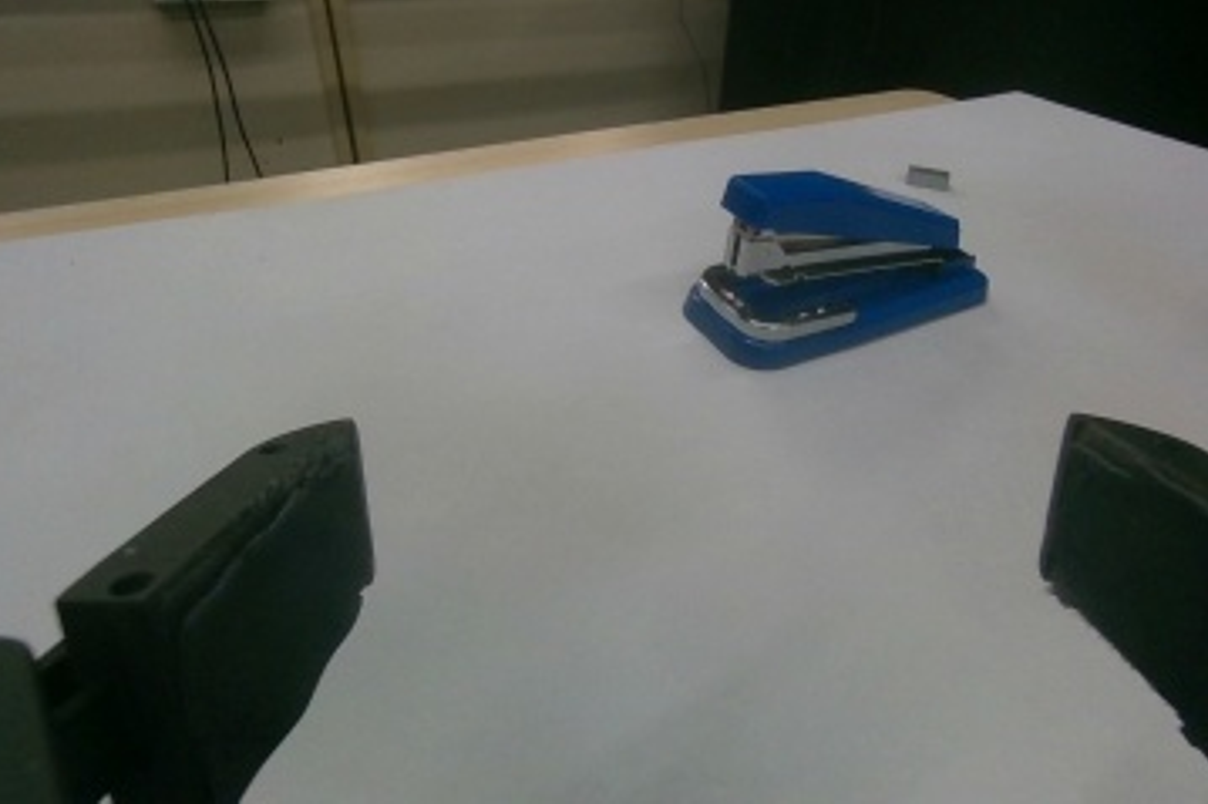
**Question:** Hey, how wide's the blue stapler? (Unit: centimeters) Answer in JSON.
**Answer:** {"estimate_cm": 6.8}

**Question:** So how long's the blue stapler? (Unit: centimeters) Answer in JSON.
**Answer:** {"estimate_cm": 10.8}

